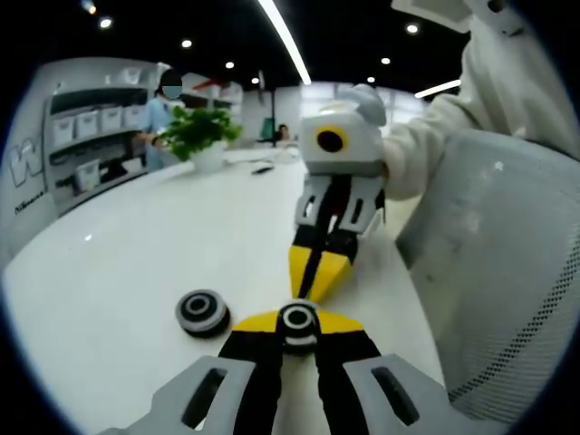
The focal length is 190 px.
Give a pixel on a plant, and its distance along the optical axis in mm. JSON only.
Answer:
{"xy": [195, 131], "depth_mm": 620}

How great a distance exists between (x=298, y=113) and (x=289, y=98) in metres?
0.540

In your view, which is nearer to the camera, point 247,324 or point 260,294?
point 247,324

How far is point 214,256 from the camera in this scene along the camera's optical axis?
0.214m

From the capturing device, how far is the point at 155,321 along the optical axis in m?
0.120

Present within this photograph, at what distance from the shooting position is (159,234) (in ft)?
0.852

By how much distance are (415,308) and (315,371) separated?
0.105 meters

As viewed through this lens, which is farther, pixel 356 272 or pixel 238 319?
pixel 356 272

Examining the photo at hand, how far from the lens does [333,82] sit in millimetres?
4177

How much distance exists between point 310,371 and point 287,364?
0.016 m

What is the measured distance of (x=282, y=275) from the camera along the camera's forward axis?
190 millimetres

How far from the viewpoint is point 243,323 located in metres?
0.090

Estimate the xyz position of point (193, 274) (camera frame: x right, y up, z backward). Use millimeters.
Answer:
(-110, -56, -184)

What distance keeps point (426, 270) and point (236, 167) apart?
0.796m

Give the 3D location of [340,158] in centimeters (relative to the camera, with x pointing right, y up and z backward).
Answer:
(3.6, 5.1, -14.4)

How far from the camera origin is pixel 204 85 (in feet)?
9.502

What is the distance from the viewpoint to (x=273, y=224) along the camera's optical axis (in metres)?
0.292

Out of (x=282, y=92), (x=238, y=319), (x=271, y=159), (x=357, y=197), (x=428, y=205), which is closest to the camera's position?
(x=238, y=319)
